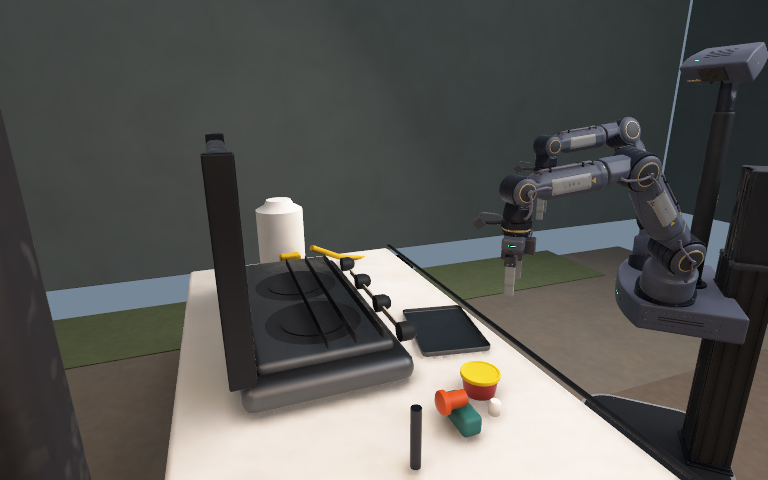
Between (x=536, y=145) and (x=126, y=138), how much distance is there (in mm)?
3344

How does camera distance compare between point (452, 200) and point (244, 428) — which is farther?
point (452, 200)

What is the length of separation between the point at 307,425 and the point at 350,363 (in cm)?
17.1

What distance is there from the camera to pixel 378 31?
402.1cm

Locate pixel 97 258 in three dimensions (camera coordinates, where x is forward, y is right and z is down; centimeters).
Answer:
(370.5, -238.8, 15.4)

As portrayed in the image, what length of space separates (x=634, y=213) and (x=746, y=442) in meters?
4.35

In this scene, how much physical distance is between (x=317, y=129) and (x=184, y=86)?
44.59 inches

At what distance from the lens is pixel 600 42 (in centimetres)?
488.6

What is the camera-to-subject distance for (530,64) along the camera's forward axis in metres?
4.65

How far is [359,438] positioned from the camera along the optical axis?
92.4 centimetres

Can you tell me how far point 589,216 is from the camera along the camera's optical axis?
5.50m

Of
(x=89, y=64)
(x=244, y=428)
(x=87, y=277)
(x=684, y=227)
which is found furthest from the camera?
(x=87, y=277)

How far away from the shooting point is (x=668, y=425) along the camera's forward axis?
5.540ft

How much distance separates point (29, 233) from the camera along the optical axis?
309mm

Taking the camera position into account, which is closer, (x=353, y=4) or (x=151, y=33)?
(x=151, y=33)

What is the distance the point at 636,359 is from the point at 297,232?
211.0cm

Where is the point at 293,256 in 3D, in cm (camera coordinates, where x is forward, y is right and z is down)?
(173.7, -35.4, 6.4)

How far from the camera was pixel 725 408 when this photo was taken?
1.42 meters

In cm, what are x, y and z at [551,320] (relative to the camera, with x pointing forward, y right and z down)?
(307.3, 115.8, 55.6)

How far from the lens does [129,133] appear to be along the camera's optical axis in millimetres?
3550

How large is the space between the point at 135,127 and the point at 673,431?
12.957ft

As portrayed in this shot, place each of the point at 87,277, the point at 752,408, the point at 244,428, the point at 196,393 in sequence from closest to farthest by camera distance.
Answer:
the point at 244,428
the point at 196,393
the point at 752,408
the point at 87,277

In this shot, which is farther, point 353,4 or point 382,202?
point 382,202
